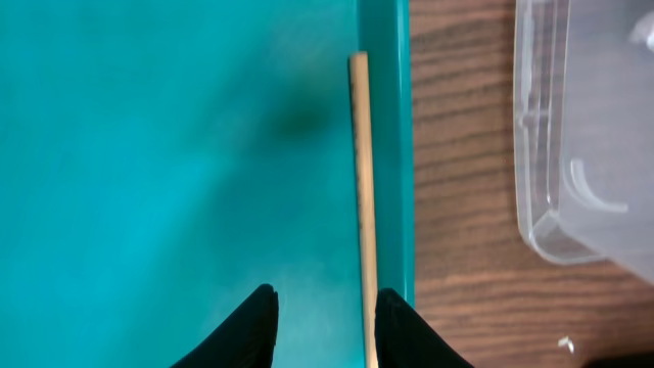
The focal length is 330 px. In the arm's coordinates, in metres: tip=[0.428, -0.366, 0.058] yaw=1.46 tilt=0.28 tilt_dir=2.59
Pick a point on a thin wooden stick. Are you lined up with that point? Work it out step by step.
Thin wooden stick: pixel (360, 59)
Where the gripper would land: (310, 232)
Gap right in the picture: about 0.021 m
Gap up in the picture: about 0.076 m
Picture right, in the arm's axes = (cos(yaw), sin(yaw)) = (cos(1.46), sin(1.46)) = (0.111, 0.994)
Picture up, in the arm's axes = (-sin(yaw), cos(yaw)) = (-0.994, 0.111)
Move = gap right * picture right + gap up * picture up = 0.021 * (0.111, 0.994) + 0.076 * (-0.994, 0.111) = (-0.073, 0.029) m
Goal = tip + move = (0.428, -0.366) + (-0.073, 0.029) = (0.355, -0.337) m
Length of the move = sqrt((-0.073)^2 + 0.029^2) = 0.079 m
Lined up (within 0.02 m)? 0.079 >= 0.02, so no
